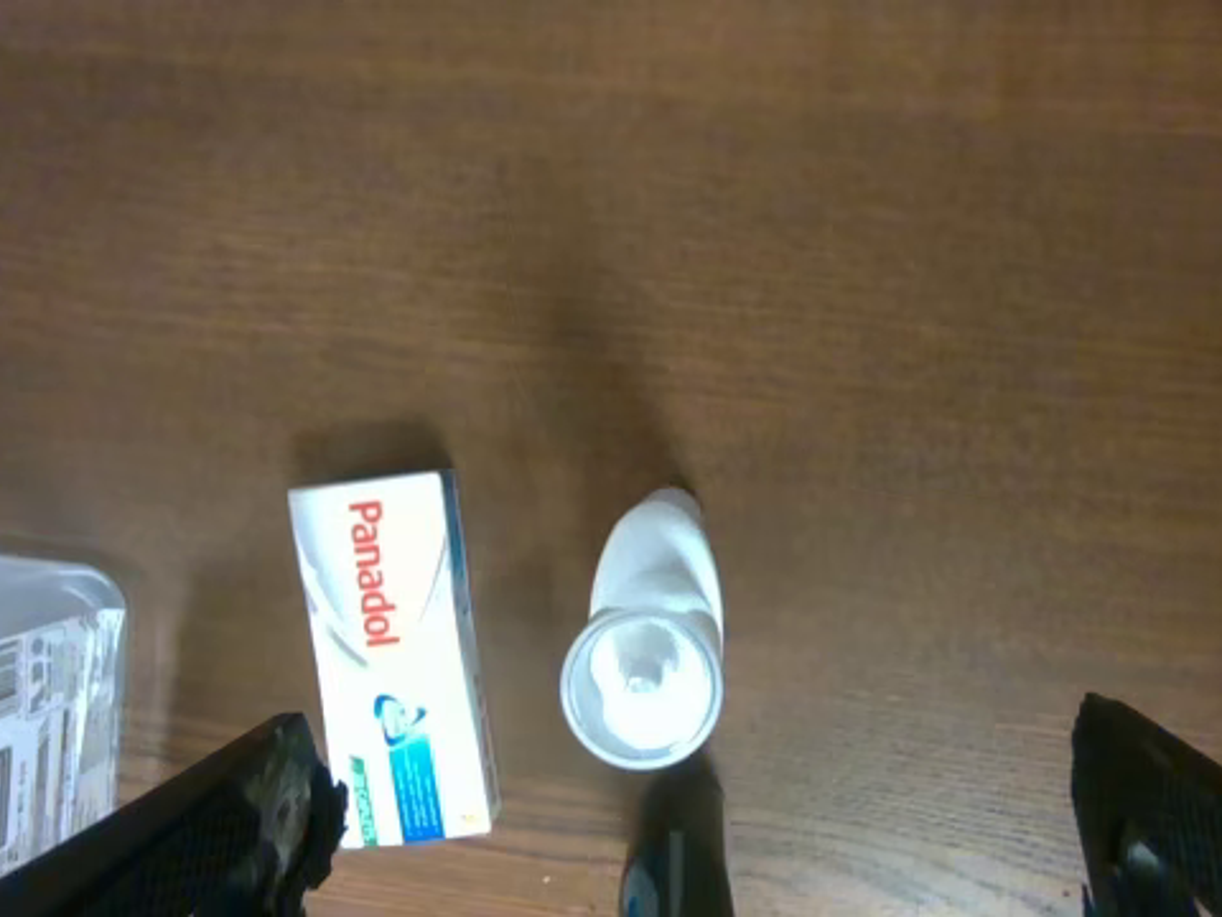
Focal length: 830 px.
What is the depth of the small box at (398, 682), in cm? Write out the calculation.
True size ≈ 12.0 cm
Edges: (370, 479), (420, 843)
Apparent size = sqrt((420 - 370)^2 + (843 - 479)^2) = 367 px
Distance from the camera = focal length * true size / apparent size = 830 * 12.0 / 367 = 27.1 cm
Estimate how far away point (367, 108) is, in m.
0.295
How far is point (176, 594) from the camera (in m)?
0.300
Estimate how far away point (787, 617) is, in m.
0.290
